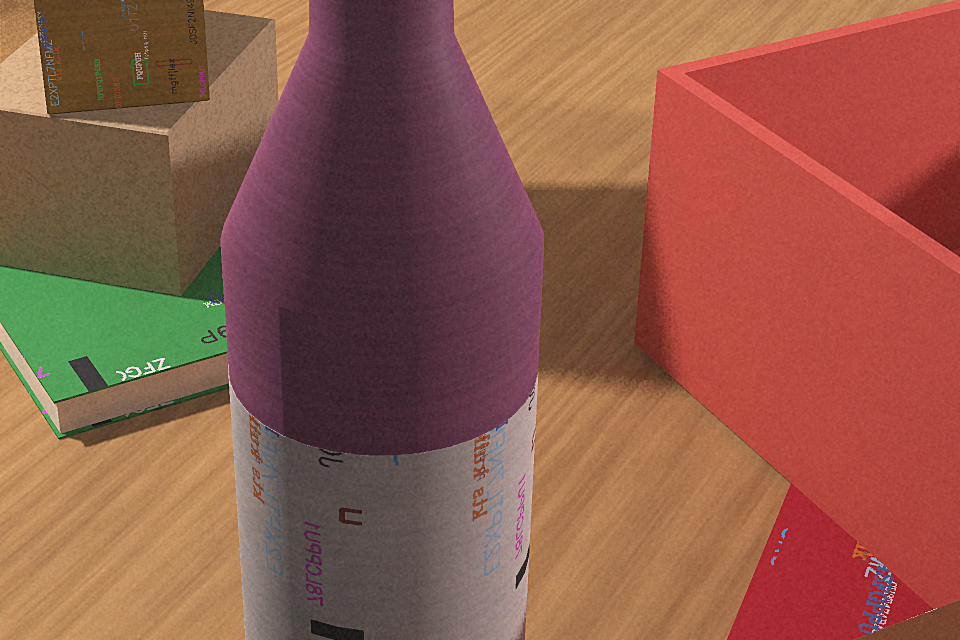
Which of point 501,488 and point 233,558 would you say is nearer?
point 501,488

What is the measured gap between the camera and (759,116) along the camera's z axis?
681 millimetres

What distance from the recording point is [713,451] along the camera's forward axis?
663 mm

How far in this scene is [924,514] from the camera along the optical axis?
0.581 metres

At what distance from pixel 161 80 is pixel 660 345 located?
21.8 cm

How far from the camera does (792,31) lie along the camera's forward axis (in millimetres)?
986

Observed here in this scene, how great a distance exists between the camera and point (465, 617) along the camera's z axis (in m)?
0.445

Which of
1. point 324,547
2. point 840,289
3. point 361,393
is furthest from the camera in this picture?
point 840,289

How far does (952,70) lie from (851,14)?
0.965ft

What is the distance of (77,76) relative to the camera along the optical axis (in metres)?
0.675

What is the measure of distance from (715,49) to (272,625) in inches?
23.03

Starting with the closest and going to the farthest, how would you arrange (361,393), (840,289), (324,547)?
(361,393) < (324,547) < (840,289)

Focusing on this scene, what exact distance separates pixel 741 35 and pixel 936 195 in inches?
9.88

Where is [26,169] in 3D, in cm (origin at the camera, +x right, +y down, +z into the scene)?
(-17.6, -5.9, 69.7)

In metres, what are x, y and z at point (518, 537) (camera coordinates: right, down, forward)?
(0.010, 0.055, 0.450)

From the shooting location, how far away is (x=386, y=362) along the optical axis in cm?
39.6

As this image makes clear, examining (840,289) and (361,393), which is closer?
(361,393)

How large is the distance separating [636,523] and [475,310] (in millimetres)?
248

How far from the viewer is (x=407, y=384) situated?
15.73 inches

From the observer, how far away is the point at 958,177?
2.486ft

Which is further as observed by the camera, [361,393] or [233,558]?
[233,558]

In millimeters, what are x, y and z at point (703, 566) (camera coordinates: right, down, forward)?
(76, 84, 608)

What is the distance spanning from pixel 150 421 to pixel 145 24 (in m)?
0.149
